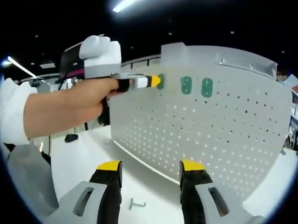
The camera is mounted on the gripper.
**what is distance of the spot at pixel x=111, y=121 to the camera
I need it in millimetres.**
Roughly 506 mm.

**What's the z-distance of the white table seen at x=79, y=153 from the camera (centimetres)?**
Roughly 36.4 cm.

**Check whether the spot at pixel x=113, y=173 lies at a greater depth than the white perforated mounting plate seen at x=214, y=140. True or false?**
False.

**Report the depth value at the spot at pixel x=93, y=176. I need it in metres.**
Roughly 0.066 m.

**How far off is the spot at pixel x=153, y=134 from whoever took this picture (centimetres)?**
Roughly 32.1 cm.

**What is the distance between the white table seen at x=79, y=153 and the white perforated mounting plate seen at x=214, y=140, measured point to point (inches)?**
Roughly 21.3 in.

